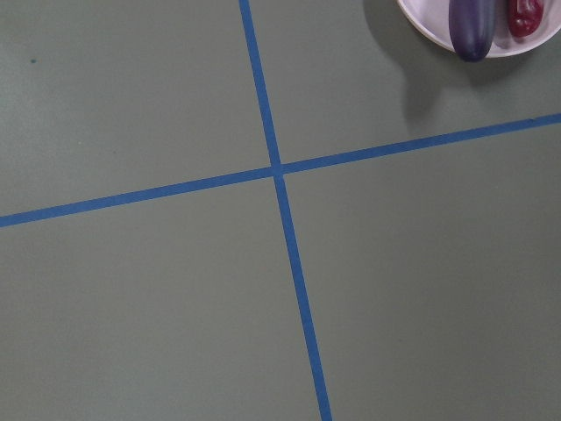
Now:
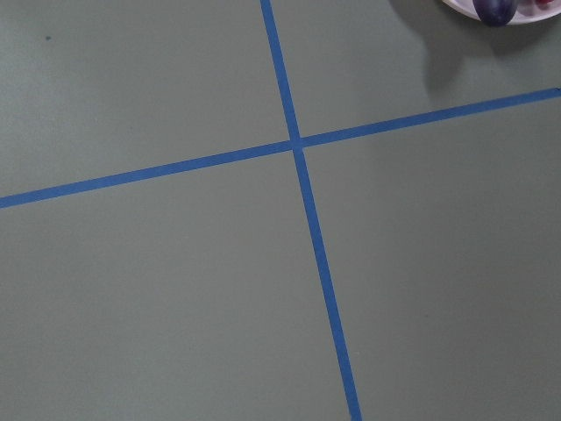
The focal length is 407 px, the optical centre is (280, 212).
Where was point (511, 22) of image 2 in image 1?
[487, 56]
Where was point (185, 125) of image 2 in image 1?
[168, 150]
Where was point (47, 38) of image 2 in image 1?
[33, 60]
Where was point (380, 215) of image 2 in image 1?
[358, 241]
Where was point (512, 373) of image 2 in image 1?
[482, 396]
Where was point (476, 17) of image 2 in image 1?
[453, 51]
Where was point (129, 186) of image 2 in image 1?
[112, 210]
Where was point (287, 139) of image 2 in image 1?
[269, 165]
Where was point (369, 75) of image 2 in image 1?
[349, 104]
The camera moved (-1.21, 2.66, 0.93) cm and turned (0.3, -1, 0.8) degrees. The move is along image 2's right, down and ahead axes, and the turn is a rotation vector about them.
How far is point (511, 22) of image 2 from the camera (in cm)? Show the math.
In image 1: (487, 56)
Lens distortion: small
Without the rotation = (487, 56) rotated by (-0.3, 1, -0.8) degrees = (493, 54)
Parallax in y = 54 - 22 = 32 px
Pixels from centre = 54 - 212 = -158 px
Depth = (focal length × move down - pixels from centre × move ahead) / parallax = (407 × 2.66 - (-158) × 0.93) / 32 = (1082.62 - (-146.94)) / 32 = 1229.56 / 32 = 38.4 cm
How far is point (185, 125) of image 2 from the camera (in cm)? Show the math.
In image 1: (168, 150)
Lens distortion: small
Without the rotation = (168, 150) rotated by (-0.3, 1, -0.8) degrees = (175, 154)
Parallax in y = 154 - 125 = 29 px
Pixels from centre = 154 - 212 = -58 px
Depth = (focal length × move down - pixels from centre × move ahead) / parallax = (407 × 2.66 - (-58) × 0.93) / 29 = (1082.62 - (-53.94)) / 29 = 1136.56 / 29 = 39.2 cm
